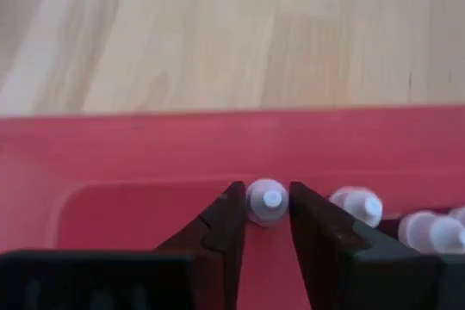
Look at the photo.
Input: How far sideways, vertically and forward or back is the pale-capped bottle at pixel <266, 201> from the tool tip? I need it in cm. Count right and down and forward as positive.
Output: [-0.1, -0.5, -0.8]
